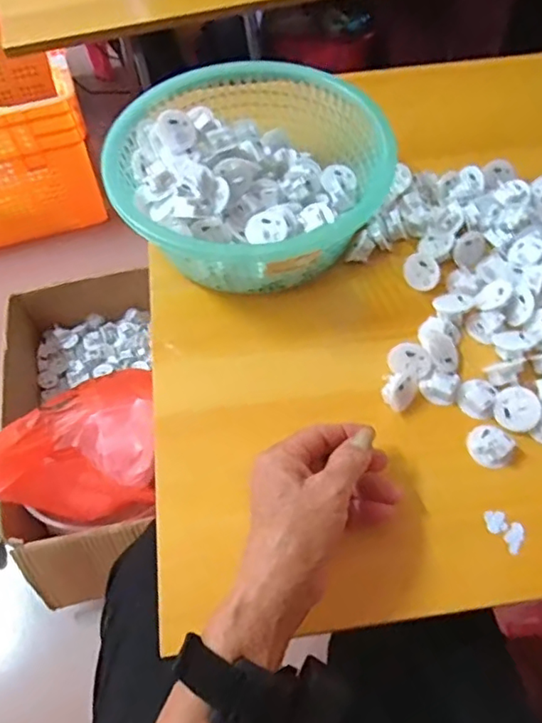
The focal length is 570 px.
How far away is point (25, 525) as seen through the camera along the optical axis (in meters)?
0.75

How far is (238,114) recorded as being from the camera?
1.850 feet

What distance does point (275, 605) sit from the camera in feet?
0.99

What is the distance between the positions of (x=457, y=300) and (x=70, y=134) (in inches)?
33.81

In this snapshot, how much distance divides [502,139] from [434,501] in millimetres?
578

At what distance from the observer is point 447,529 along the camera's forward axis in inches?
15.52

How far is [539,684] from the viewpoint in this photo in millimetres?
577

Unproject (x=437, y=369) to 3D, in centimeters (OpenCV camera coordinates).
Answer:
(13.0, 0.6, 44.3)

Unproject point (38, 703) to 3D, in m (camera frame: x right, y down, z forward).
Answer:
(-0.502, 0.737, 1.224)

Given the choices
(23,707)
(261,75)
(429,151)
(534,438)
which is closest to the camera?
(534,438)

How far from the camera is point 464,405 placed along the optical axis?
0.44 meters

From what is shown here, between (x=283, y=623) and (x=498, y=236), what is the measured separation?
37.9 cm

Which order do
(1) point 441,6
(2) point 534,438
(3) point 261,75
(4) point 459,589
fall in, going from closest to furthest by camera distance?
1. (4) point 459,589
2. (2) point 534,438
3. (3) point 261,75
4. (1) point 441,6

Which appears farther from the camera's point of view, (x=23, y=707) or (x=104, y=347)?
(x=23, y=707)

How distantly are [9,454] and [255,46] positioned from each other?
37.36 inches

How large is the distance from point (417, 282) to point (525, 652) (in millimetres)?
407

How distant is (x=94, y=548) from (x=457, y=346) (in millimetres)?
535

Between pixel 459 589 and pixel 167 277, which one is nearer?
pixel 459 589

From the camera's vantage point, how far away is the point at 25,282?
1329 mm

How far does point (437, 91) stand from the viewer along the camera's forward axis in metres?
0.78

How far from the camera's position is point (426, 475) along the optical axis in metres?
0.42

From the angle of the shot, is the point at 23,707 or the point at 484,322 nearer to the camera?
the point at 484,322

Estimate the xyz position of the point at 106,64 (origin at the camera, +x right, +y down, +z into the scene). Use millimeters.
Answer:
(-442, -798, 1526)
